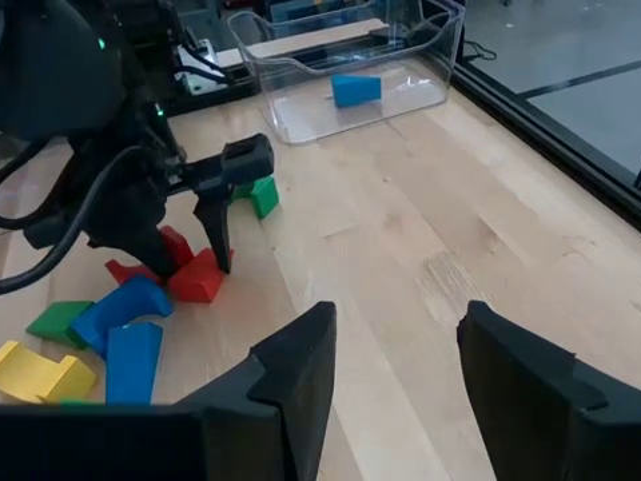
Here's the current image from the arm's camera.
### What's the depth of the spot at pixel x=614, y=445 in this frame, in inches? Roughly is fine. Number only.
2

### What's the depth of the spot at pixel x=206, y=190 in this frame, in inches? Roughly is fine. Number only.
13

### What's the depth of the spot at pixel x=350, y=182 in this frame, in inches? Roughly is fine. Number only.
18

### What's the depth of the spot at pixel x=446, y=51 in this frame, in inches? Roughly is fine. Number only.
20

